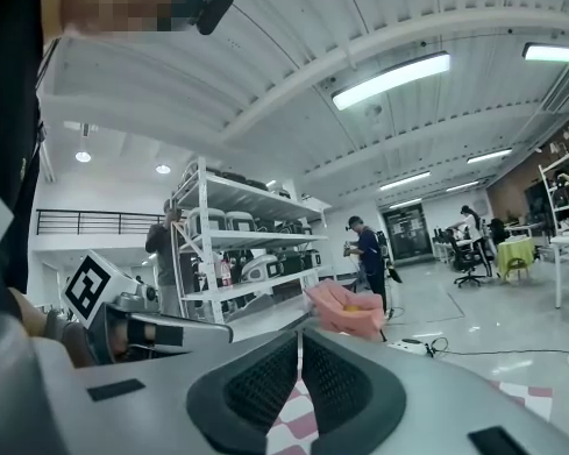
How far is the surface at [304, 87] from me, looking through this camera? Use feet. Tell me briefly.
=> The depth of the surface at [304, 87] is 4.9 ft.
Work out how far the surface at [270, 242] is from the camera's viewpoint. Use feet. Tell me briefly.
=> The surface at [270, 242] sits 6.6 ft from the camera.
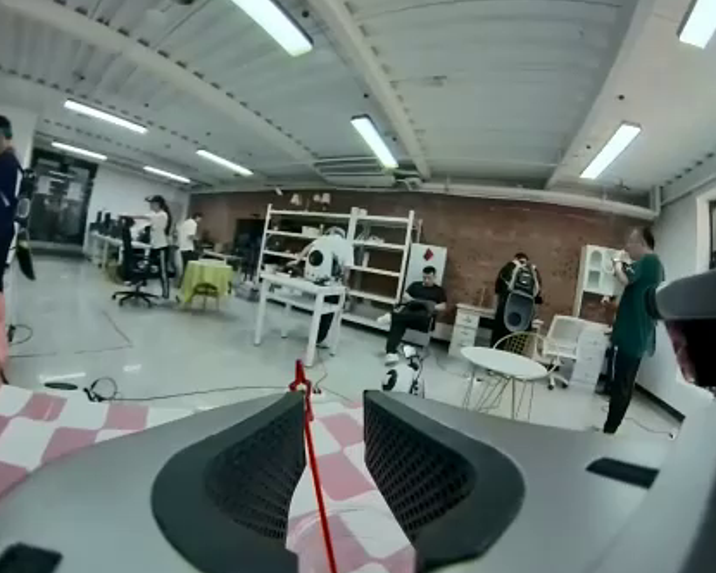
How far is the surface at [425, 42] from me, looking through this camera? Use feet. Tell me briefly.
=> The depth of the surface at [425, 42] is 5.2 ft.
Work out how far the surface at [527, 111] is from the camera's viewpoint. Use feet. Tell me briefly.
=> The surface at [527, 111] sits 7.0 ft from the camera.
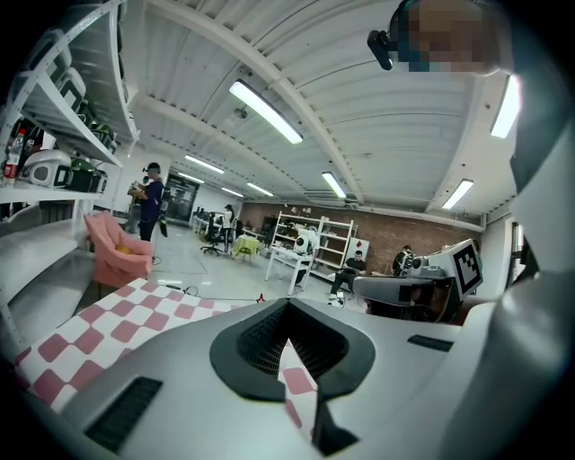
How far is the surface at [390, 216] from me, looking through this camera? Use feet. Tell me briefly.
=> The depth of the surface at [390, 216] is 11.7 ft.
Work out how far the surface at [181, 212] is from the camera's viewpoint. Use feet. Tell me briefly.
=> The surface at [181, 212] sits 15.4 ft from the camera.
